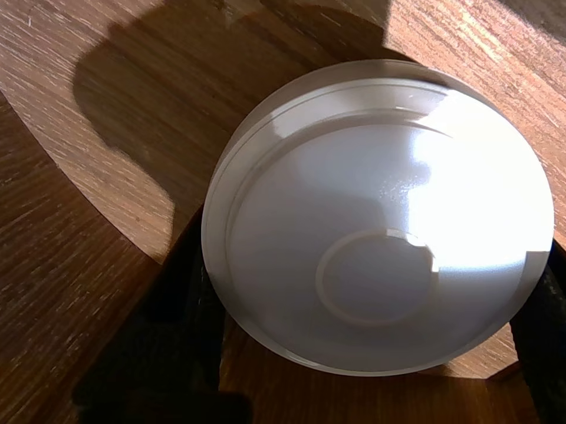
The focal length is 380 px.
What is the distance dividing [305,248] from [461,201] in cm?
3.1

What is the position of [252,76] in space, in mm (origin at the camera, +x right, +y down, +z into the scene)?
(-10, -43, 122)

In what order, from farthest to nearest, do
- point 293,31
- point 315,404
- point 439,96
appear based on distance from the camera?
point 315,404
point 293,31
point 439,96

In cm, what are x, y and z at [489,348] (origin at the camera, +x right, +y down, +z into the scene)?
(9.2, 6.1, 16.2)

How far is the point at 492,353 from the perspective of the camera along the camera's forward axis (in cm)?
16.4

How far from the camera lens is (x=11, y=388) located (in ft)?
0.39

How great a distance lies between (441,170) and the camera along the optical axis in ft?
0.21

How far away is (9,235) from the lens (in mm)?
136

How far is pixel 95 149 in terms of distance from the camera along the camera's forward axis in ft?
0.49

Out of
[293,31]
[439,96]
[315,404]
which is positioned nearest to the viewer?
[439,96]

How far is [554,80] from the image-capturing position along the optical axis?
103mm

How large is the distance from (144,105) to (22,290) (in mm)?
74

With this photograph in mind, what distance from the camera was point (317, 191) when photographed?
0.07 m

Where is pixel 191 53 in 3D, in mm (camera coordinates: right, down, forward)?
(-29, -50, 123)

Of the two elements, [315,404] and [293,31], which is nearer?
[293,31]

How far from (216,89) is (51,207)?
0.260ft

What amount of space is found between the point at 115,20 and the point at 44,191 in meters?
0.07

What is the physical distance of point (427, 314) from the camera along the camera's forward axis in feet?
0.26

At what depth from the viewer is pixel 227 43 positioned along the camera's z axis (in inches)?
4.68

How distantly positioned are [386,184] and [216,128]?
8.2 cm

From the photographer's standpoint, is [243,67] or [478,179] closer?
[478,179]

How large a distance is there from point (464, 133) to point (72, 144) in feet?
0.46

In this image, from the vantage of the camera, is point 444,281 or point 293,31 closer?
point 444,281
